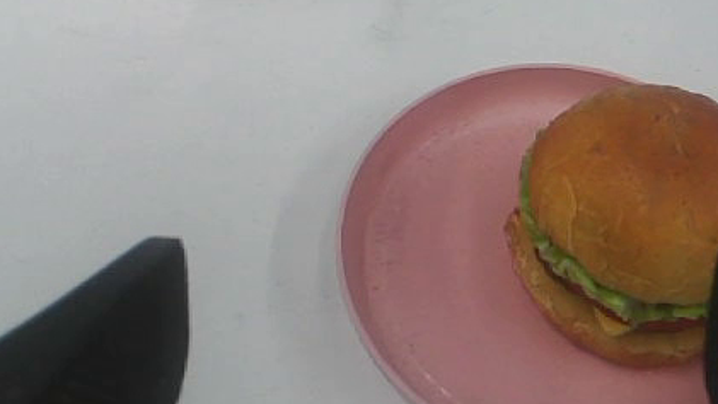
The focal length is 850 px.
Q1. how far do the fingers have to go forward to get to the burger
A1. Approximately 0.169 metres

Q2. Project the fingertip-to-pink plate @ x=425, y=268 vector onto the approach axis: how long is it?
A2. Approximately 0.234 metres

Q3. How big is the sideways gap from the hand to the burger, and which way?
A3. 0.076 metres to the right

Q4. What lateral correction lines the TCP up with the pink plate?
A4. 0.010 metres to the left

